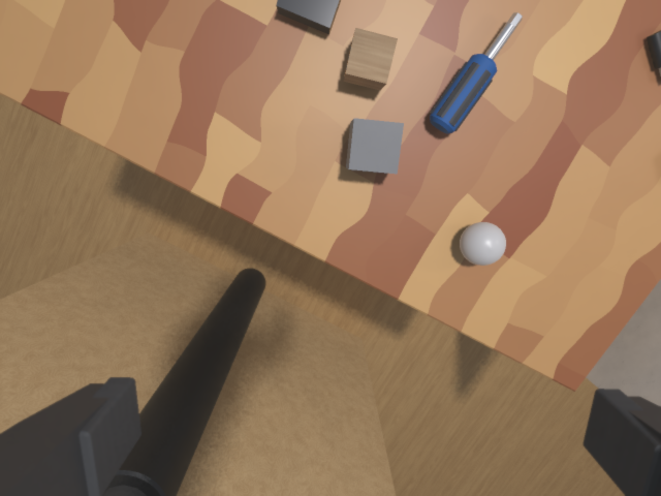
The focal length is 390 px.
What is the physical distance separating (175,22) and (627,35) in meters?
0.39

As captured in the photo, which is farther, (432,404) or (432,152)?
(432,404)

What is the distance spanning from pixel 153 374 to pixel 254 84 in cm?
49.0

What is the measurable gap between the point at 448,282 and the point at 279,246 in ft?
2.59

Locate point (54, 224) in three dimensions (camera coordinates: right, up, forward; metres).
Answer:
(-0.777, 0.065, 1.102)

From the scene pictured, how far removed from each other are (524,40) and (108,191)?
1.08 m

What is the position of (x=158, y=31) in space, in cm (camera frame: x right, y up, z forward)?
(-14.5, 18.3, 33.1)

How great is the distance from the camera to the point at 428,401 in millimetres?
1258

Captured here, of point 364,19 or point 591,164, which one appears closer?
point 364,19

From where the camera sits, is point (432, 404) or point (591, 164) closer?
point (591, 164)

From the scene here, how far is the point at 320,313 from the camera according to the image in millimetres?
1181

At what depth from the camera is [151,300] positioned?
31.80 inches

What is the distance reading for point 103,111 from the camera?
345mm

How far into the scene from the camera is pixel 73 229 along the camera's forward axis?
110.7 centimetres

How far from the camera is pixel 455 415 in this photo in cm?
127.3

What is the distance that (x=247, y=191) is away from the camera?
0.36 meters

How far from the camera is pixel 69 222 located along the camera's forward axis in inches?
43.37
